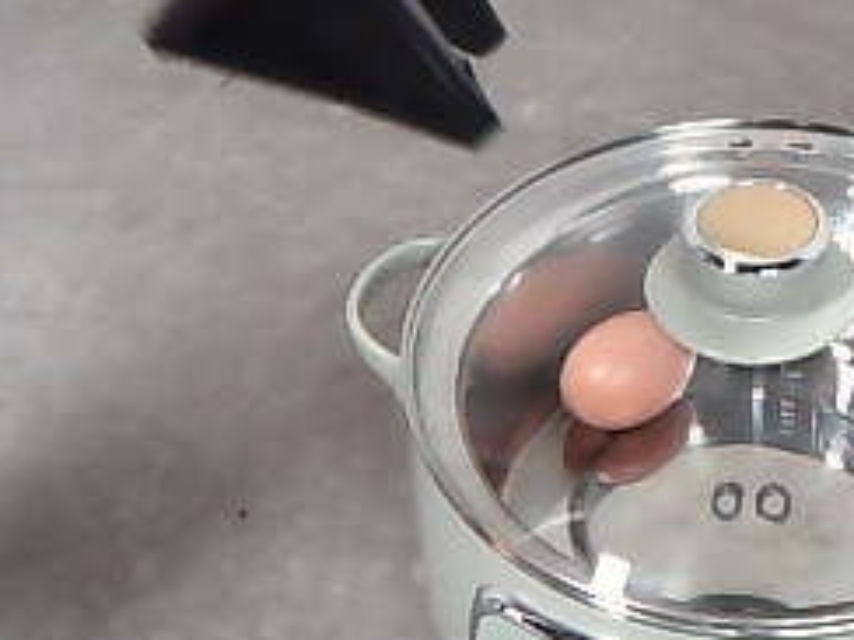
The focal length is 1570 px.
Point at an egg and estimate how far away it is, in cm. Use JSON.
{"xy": [624, 372], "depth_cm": 60.7}
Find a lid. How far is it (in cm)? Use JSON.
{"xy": [827, 267], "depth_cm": 49.1}
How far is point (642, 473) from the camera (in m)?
0.650
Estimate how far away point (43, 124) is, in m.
0.871
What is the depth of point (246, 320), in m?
0.757
